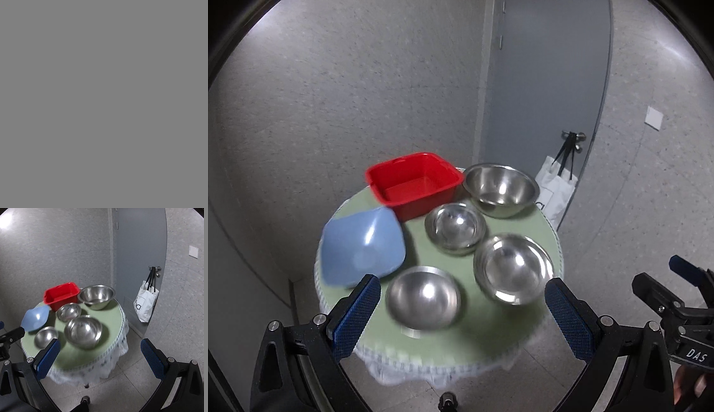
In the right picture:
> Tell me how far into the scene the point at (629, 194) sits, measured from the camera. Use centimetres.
Around 64.6 cm
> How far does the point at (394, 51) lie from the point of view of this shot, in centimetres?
Around 73.0 cm
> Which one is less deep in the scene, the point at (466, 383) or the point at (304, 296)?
The point at (466, 383)
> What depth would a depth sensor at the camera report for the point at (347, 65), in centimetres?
Around 63.7 cm
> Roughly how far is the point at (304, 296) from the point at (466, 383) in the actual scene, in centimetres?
Around 135.9 cm
